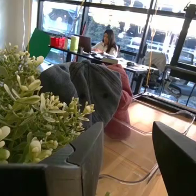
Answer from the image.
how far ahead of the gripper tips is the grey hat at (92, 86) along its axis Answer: 7.9 in.
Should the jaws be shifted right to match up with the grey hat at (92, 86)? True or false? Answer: False.
